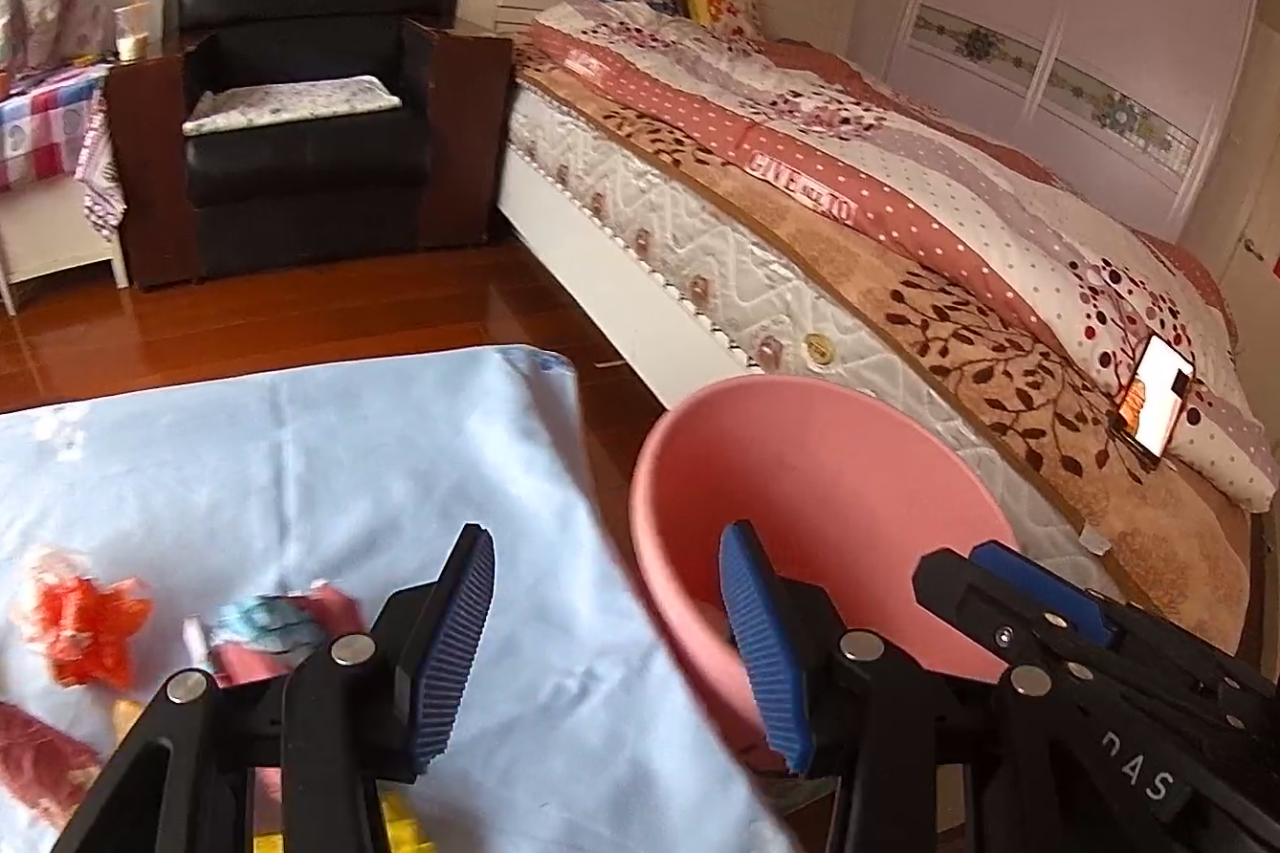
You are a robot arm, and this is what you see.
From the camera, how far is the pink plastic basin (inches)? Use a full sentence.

The distance from the camera to the pink plastic basin is 14.9 in.

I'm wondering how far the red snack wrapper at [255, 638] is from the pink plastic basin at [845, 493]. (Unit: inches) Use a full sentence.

Measured point to point, the pink plastic basin at [845, 493] and the red snack wrapper at [255, 638] are 14.0 in apart.

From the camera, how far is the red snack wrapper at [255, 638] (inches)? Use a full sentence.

The distance from the camera to the red snack wrapper at [255, 638] comes out to 6.3 in.

